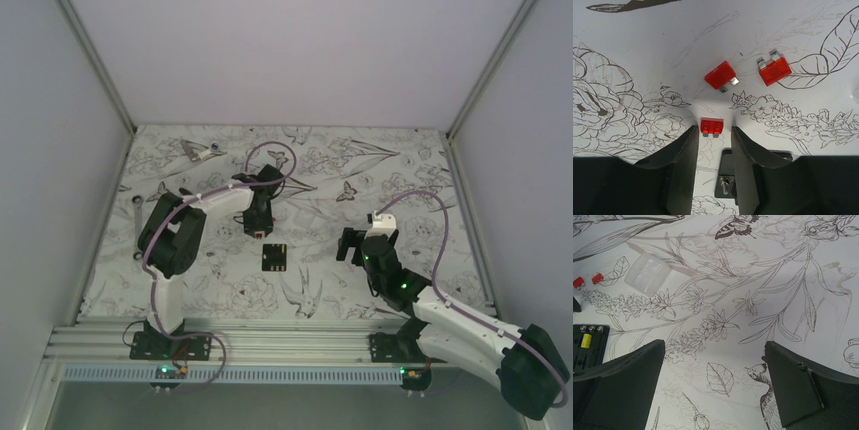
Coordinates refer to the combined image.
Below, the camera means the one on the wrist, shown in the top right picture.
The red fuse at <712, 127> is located 0.4 cm from the end effector's fingertips.
